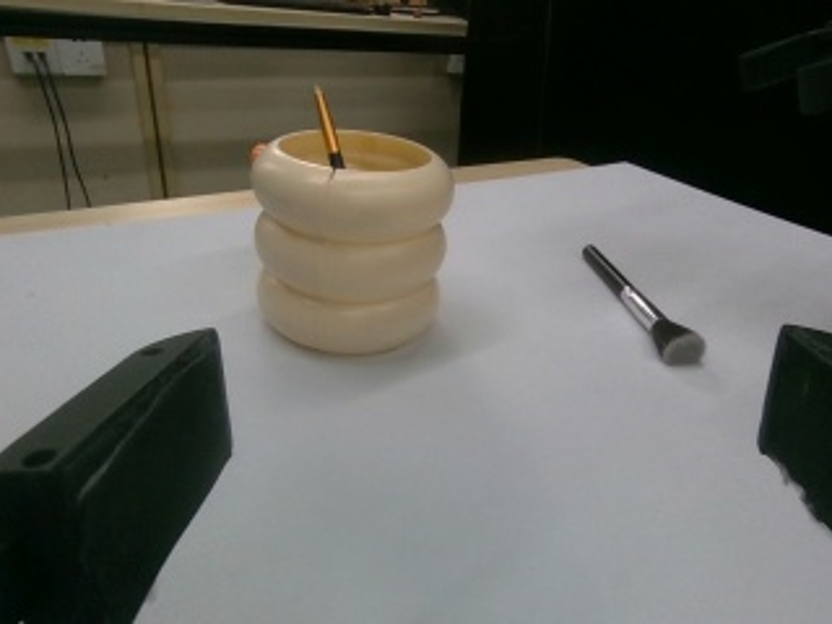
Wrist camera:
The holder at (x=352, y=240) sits 26.4 centimetres from the camera.
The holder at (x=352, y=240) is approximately 9.5 centimetres in width.
